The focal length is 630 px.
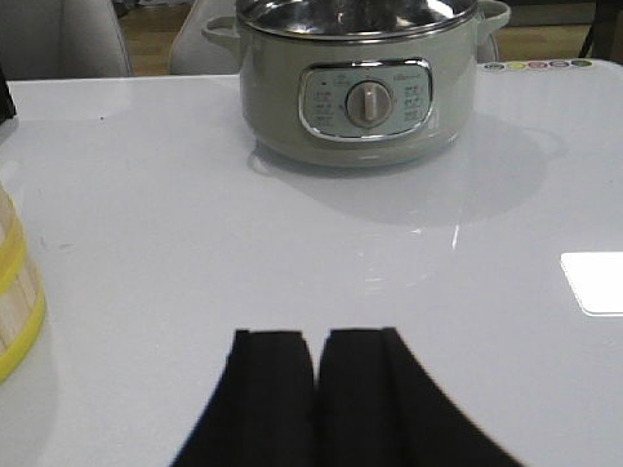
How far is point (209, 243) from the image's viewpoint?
534 millimetres

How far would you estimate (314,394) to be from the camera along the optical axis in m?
0.102

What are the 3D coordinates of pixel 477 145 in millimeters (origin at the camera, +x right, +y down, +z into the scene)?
(172, -91, 653)

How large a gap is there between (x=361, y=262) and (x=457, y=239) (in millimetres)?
84

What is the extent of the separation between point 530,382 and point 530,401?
0.015 metres

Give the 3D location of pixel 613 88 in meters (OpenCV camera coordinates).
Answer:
(0.357, -0.172, 0.751)

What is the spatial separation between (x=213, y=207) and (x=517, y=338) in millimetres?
289

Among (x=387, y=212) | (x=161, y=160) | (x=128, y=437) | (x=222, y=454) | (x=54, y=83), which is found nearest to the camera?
(x=222, y=454)

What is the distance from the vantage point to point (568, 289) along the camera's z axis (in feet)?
1.522

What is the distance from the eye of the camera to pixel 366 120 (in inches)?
21.61

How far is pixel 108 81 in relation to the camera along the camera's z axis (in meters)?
0.844

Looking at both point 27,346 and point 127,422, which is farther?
point 27,346

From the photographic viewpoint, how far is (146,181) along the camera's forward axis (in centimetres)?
62.6

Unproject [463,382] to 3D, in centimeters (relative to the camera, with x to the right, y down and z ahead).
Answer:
(9.3, 9.1, 39.4)

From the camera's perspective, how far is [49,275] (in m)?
0.509

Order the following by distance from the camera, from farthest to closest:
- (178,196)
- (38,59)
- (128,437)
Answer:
(38,59), (178,196), (128,437)

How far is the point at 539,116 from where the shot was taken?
0.699 m

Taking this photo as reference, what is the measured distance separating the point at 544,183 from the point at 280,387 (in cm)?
54.0

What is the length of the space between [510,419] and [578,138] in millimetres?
386

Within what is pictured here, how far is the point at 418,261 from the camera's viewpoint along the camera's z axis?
497 mm

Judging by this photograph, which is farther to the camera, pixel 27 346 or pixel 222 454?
pixel 27 346

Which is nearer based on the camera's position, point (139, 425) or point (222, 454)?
point (222, 454)

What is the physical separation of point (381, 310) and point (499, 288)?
91 mm
